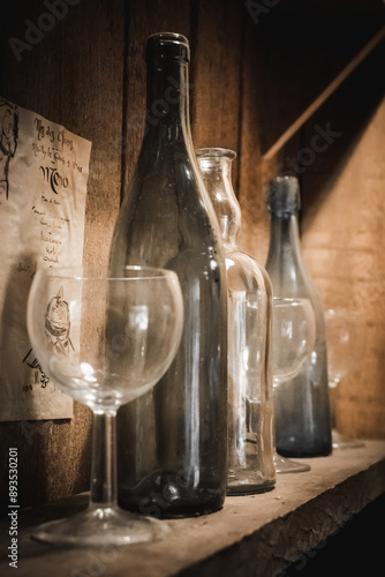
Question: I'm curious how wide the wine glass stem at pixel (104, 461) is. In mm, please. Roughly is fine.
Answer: 12 millimeters

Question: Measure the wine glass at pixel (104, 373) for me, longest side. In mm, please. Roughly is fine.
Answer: 146 millimeters

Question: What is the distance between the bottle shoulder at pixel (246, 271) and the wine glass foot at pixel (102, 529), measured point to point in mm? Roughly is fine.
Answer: 228 millimeters

